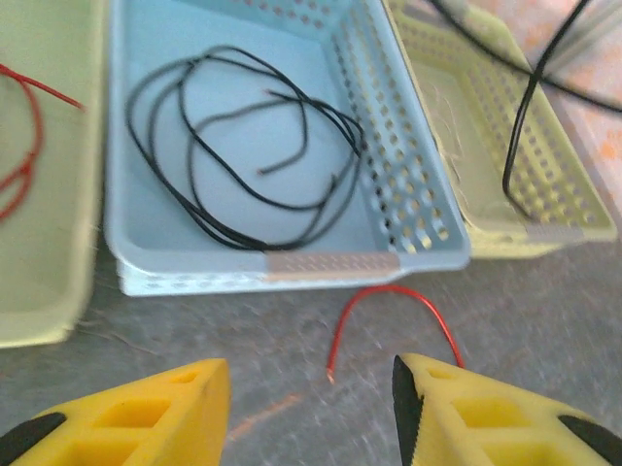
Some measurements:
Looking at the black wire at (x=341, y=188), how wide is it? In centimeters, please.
18.0 cm
